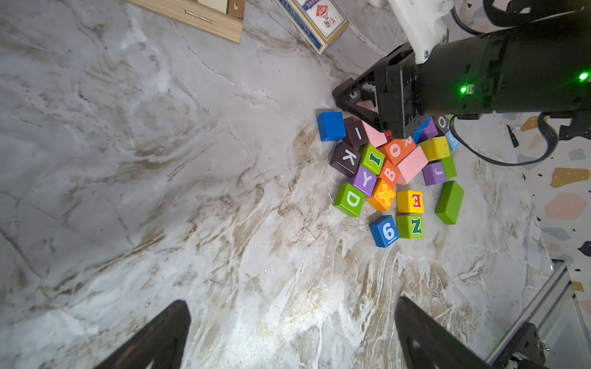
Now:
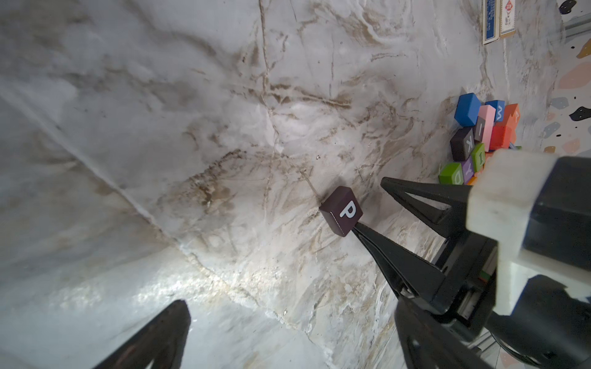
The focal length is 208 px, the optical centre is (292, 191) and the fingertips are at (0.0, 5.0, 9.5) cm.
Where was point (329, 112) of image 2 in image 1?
[139, 259]
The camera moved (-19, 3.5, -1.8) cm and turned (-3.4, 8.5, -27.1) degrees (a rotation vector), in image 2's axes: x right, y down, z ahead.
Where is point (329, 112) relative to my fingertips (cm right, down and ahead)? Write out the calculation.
Match in image 1: (139, 259)
Lens distortion: small
Without the rotation = (139, 259) rotated by (3.4, -8.5, 27.1) degrees = (73, 160)
Parallax in x = 73 − 329 = -256 px
Pixels from centre = 73 − 292 = -219 px
Depth = (focal length × move right − pixels from centre × move ahead) / parallax = (208 × (-19) − (-219) × (-1.8)) / (-256) = (-3952 − 394.2) / (-256) = -4346.2 / (-256) = 17.0 cm
Right of the camera ≈ 3.0 cm
Down from the camera ≈ -6.1 cm
Offset = (right, down, depth) − fingertips = (3.0, -6.1, 17.0) − (0.0, 5.0, 9.5) = (3.0, -11.1, 7.5) cm
Between the fingers? no
